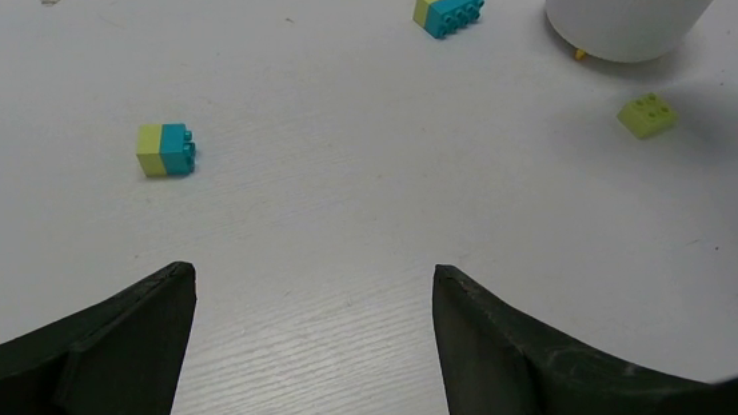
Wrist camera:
Query: Relative position in the image: is the green brick @ 647,115 right or left of the pale yellow-green brick @ 148,156?
1) right
2) left
Result: 1) right
Query: If the fingers spread to 0.022 meters, is the green brick @ 647,115 too wide for them?
1) Yes
2) No
Result: 1) Yes
